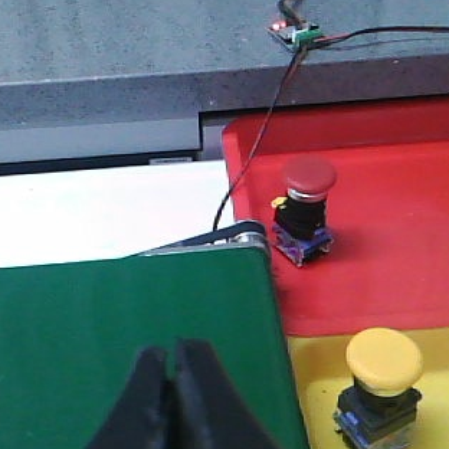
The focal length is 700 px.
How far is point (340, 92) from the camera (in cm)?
58.0
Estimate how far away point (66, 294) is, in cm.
41.9
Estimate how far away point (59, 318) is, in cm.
40.5
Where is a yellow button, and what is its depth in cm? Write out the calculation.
Position in the image: (383, 359)
Endpoints: (358, 334), (411, 387)
Size in pixels = sqrt((411 - 358)**2 + (387 - 334)**2) = 75 px
Actual size ~ 3.6 cm
Depth = focal length * actual size / size in pixels = 700 * 3.6 / 75 = 33.6 cm
